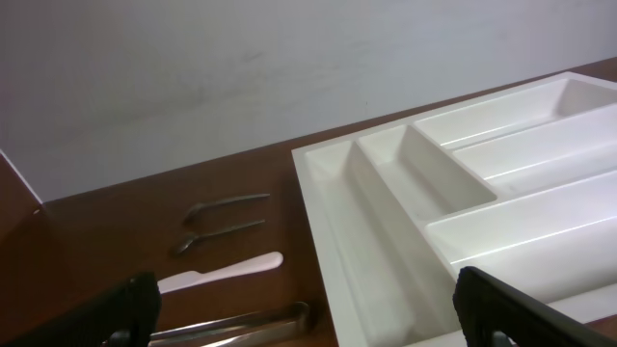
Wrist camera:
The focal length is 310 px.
> If the pale plastic utensil near x=266, y=261 were moved across to the opposite side of the gripper, which way would it go in the image, right or left?
right
> After spinning the image a half circle, would the tray near x=474, y=183 lie left or right of centre?
left
